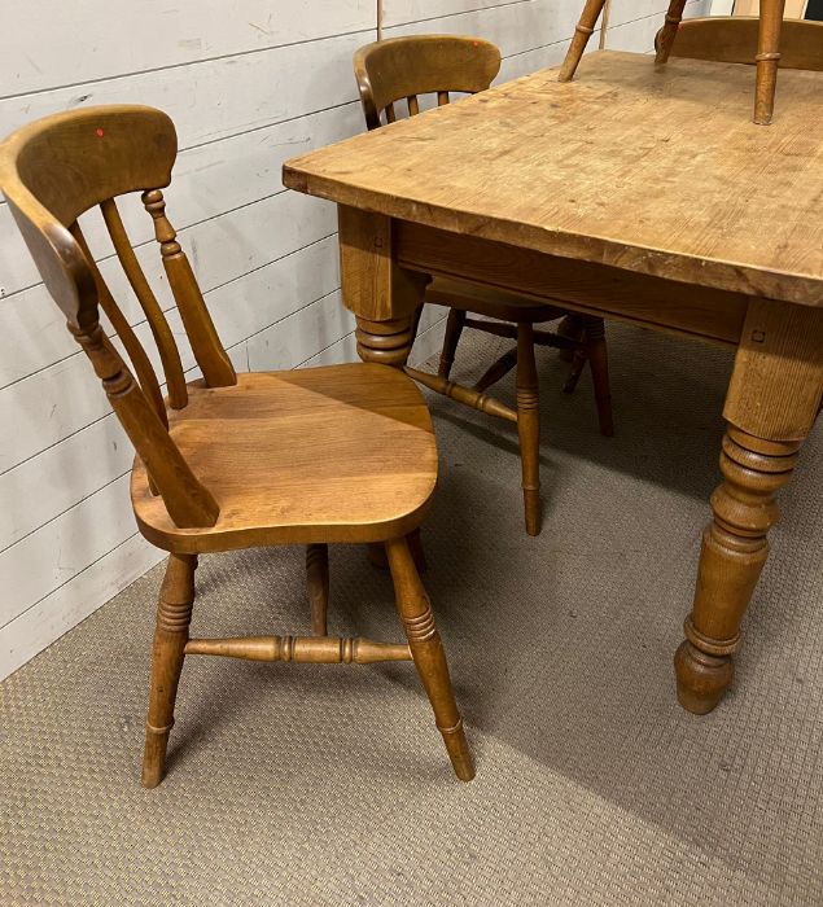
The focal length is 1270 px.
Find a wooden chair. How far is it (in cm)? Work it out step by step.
Position in the image: (459, 296)
Endpoints: (405, 39), (537, 533)
Size in pixels = √((537 − 405)² + (533 − 39)²) = 511 px
Real size ≈ 95.8 cm
Distance from the camera = focal length × real size ÷ size in pixels = 1270 × 95.8 ÷ 511 = 238.1 cm
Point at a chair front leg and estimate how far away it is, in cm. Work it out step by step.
Position in the image: (428, 653)
Endpoints: (394, 539), (467, 780)
Size in pixels = √((467 − 394)² + (780 − 539)²) = 252 px
Real size ≈ 36.0 cm
Distance from the camera = focal length × real size ÷ size in pixels = 1270 × 36.0 ÷ 252 = 181.4 cm
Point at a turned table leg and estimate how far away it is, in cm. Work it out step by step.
Position in the image: (731, 562)
Endpoints: (692, 710), (762, 441)
Size in pixels = √((762 − 692)² + (710 − 441)²) = 278 px
Real size ≈ 40.3 cm
Distance from the camera = focal length × real size ÷ size in pixels = 1270 × 40.3 ÷ 278 = 184.1 cm
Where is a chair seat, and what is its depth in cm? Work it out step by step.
Position in the image: (301, 460)
Endpoints: (132, 486), (433, 437)
Size in pixels = √((433 − 132)² + (486 − 437)²) = 305 px
Real size ≈ 43.0 cm
Distance from the camera = focal length × real size ÷ size in pixels = 1270 × 43.0 ÷ 305 = 179.0 cm
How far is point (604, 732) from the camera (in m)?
2.014
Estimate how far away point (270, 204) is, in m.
2.314
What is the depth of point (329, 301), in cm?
259.4
